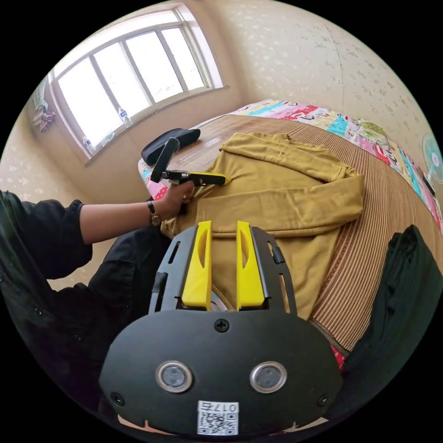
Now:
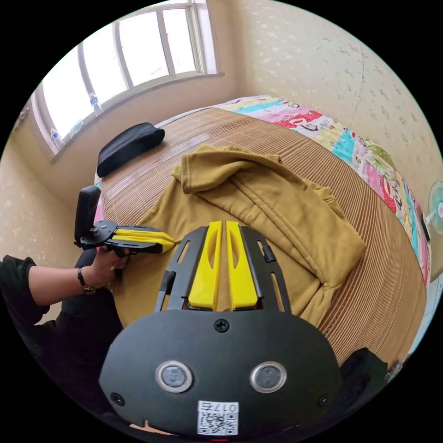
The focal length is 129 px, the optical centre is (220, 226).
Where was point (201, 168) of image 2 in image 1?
[239, 143]
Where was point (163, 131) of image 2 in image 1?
[198, 130]
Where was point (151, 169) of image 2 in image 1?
[197, 153]
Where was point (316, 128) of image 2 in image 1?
[313, 117]
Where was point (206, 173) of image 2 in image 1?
[244, 144]
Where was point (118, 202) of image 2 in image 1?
hidden
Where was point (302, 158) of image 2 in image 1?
[304, 135]
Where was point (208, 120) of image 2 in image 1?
[229, 123]
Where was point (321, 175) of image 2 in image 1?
[318, 142]
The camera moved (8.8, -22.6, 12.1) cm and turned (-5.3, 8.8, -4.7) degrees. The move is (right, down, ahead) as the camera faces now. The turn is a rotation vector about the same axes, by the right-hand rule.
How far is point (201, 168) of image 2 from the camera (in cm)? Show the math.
In image 1: (239, 143)
Lens distortion: too large to triangulate
Depth: about 31.9 cm
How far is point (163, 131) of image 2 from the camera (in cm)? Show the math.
In image 1: (198, 130)
Lens distortion: too large to triangulate
Depth: about 45.9 cm
